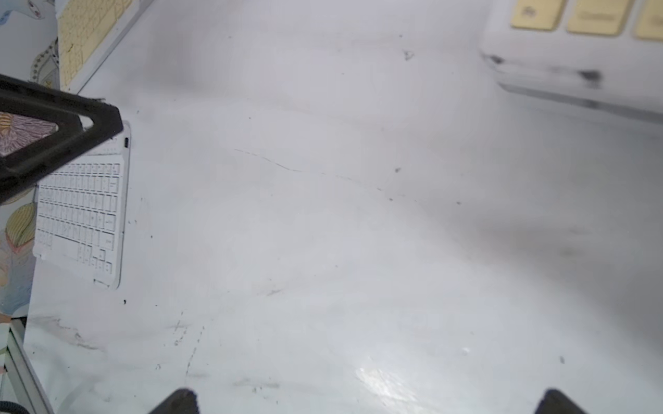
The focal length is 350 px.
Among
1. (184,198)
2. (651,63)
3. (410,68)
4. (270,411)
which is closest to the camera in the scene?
(651,63)

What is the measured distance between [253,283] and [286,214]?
0.050 meters

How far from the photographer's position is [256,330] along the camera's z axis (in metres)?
0.228

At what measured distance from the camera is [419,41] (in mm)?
167

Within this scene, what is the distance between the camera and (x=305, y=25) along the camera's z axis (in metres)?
0.215

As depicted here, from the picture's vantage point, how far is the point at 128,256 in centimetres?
34.3

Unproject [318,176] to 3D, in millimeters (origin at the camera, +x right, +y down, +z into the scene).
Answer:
(-7, -16, 202)

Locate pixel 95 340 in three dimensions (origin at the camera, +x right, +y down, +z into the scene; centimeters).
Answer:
(-23.7, 12.8, 37.8)

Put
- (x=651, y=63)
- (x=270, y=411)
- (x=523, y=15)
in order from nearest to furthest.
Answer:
1. (x=651, y=63)
2. (x=523, y=15)
3. (x=270, y=411)

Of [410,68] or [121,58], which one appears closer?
[410,68]

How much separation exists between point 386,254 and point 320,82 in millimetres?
101

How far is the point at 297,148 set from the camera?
0.214 metres

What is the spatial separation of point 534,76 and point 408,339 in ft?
0.379

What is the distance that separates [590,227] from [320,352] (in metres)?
0.144

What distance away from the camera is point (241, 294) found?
239 mm

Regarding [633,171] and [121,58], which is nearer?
[633,171]

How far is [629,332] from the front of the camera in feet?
0.360

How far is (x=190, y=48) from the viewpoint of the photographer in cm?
29.4

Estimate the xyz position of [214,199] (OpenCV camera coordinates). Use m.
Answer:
(-0.083, -0.005, 0.264)

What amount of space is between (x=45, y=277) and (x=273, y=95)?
1.443 feet

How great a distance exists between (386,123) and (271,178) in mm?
85

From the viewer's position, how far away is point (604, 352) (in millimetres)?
114

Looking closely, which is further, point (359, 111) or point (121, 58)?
point (121, 58)
